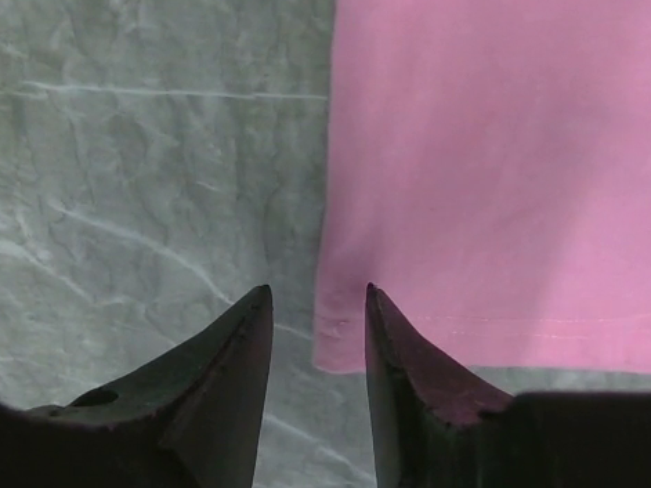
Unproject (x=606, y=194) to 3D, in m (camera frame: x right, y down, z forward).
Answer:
(0.074, -0.013, 0.142)

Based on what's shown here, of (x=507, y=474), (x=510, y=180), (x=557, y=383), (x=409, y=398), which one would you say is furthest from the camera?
(x=557, y=383)

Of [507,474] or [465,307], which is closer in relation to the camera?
[507,474]

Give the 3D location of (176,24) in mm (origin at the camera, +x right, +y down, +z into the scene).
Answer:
(-33, -48, 119)

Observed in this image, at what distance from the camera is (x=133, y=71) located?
4.93 inches

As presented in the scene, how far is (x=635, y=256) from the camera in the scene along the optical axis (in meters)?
0.154

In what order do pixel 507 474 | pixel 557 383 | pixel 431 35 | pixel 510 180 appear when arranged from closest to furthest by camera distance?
pixel 507 474 < pixel 431 35 < pixel 510 180 < pixel 557 383

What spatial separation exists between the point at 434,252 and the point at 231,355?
7.6 cm

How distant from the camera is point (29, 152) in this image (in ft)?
0.454

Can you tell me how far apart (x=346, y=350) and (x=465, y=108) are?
89mm

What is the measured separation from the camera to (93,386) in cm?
19.4

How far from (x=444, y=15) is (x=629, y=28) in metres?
0.041

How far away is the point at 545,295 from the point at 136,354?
0.133 meters

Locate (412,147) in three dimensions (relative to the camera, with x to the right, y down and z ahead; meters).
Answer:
(0.022, -0.024, 0.135)

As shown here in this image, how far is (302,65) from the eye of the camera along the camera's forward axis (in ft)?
0.405

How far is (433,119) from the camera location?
0.130m

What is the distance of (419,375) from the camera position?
0.085 m

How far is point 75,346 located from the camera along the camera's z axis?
181 mm

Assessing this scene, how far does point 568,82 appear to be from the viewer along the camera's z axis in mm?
124

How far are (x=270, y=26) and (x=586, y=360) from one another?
146mm

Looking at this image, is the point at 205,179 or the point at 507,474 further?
the point at 205,179

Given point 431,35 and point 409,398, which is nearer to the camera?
point 409,398
